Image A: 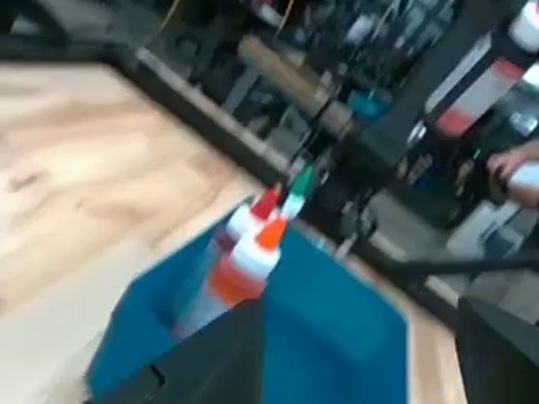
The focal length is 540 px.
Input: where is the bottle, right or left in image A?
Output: Right.
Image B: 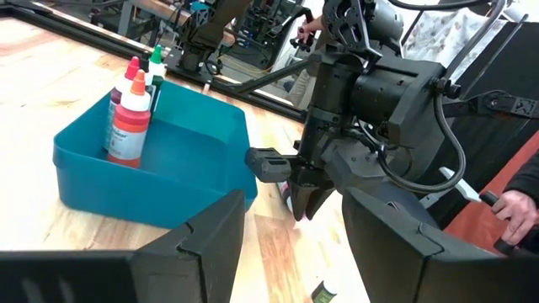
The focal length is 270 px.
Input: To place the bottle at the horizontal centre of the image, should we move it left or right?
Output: Right.
